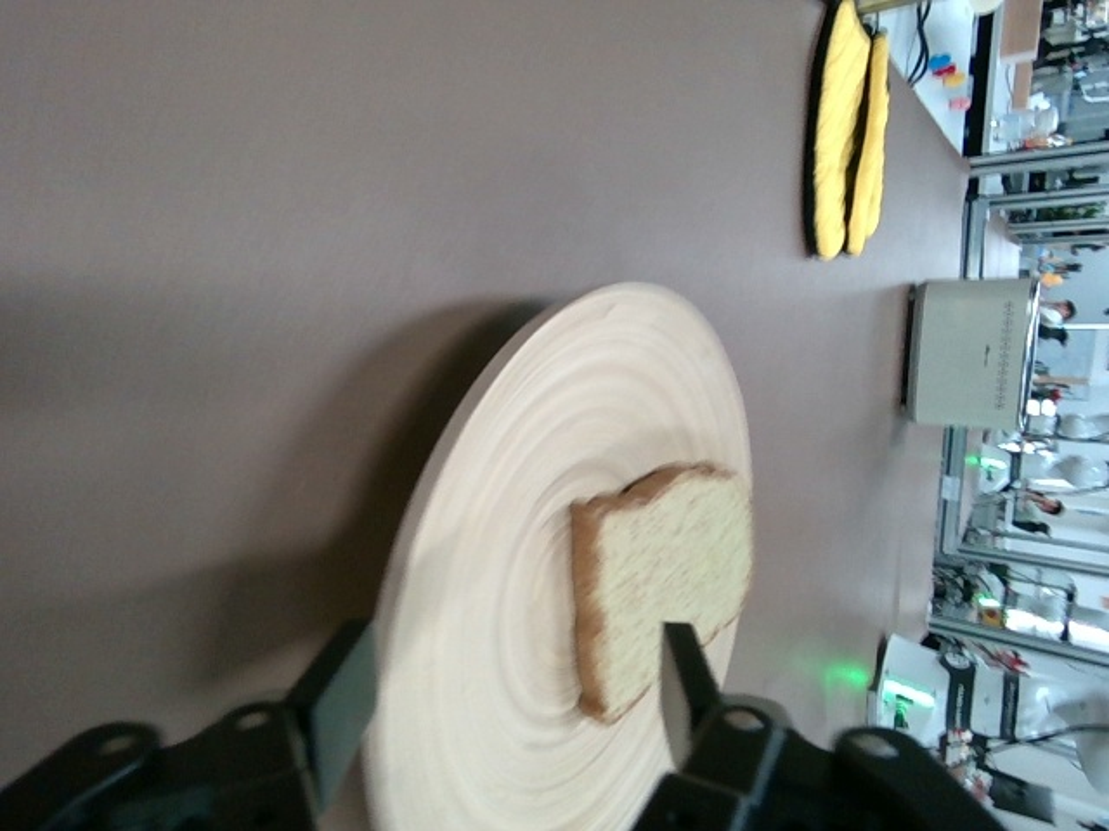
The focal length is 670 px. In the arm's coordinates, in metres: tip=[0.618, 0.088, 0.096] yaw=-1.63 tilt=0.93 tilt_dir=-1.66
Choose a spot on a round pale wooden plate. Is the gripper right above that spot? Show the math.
Round pale wooden plate: at (614, 388)
Spot straight below the gripper: (291, 594)
Error right in the picture ≈ 0.159 m
Error up in the picture ≈ 0.059 m
Picture right, in the arm's axes = (cos(yaw), sin(yaw)) = (cos(-1.63), sin(-1.63)) = (-0.059, -0.998)
Picture up, in the arm's axes = (-sin(yaw), cos(yaw)) = (0.998, -0.059)
Move = error right × picture right + error up × picture up = 0.159 × (-0.059, -0.998) + 0.059 × (0.998, -0.059) = (0.050, -0.162) m
Target = tip + move = (0.618, 0.088) + (0.050, -0.162) = (0.668, -0.074) m
Distance to move = √(0.050² + (-0.162)²) = 0.170 m
Lined up (within 0.02 m)? 0.170 ≥ 0.02, so no
